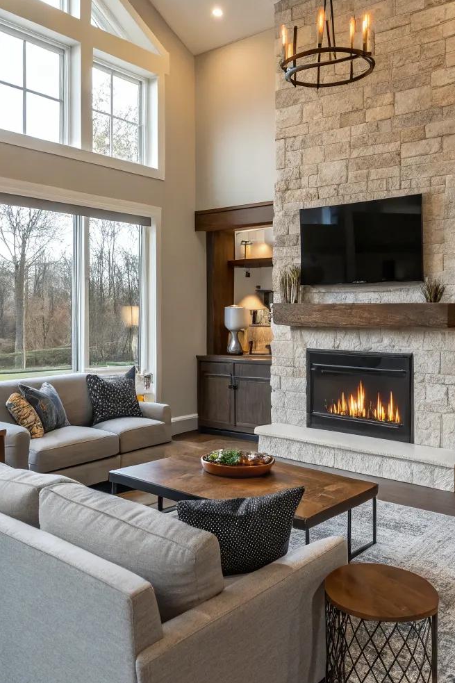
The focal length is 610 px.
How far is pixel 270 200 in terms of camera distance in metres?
6.42

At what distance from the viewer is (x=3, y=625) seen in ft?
6.47

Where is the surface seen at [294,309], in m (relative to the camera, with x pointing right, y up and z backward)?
(0.65, 0.31, -5.82)

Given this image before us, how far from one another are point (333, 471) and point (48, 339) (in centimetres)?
284

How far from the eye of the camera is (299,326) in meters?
5.95

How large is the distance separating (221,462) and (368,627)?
116 centimetres

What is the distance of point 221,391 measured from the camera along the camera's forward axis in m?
7.01

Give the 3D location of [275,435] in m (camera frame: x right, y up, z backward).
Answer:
(0.46, -0.87, -5.86)

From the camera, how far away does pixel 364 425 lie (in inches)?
219

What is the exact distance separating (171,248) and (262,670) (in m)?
5.41

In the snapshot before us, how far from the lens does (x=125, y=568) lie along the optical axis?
1.71m

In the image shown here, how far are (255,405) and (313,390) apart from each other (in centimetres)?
97

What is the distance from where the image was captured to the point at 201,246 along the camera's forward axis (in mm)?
7242

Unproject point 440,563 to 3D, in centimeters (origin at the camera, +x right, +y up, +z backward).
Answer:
(116, -120, -343)

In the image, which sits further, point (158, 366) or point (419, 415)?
point (158, 366)

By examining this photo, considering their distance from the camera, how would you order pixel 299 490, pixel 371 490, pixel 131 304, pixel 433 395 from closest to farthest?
1. pixel 299 490
2. pixel 371 490
3. pixel 433 395
4. pixel 131 304

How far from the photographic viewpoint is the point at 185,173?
276 inches

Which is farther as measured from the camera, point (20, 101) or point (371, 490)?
point (20, 101)

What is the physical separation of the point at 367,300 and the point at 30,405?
2.98 metres

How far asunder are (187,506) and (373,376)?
3765mm

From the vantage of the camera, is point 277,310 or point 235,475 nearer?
point 235,475

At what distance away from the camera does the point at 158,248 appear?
6.64 m

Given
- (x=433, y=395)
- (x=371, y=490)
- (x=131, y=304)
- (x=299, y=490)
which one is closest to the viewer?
(x=299, y=490)
